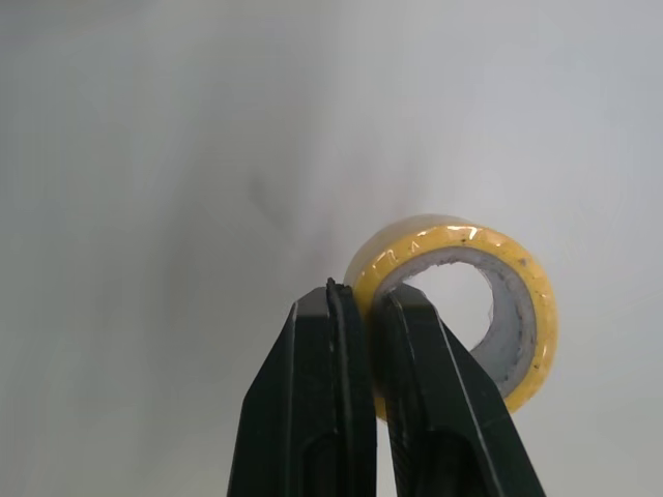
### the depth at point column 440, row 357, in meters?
The camera is 0.067 m from point column 440, row 357.

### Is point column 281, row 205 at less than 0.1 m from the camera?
No

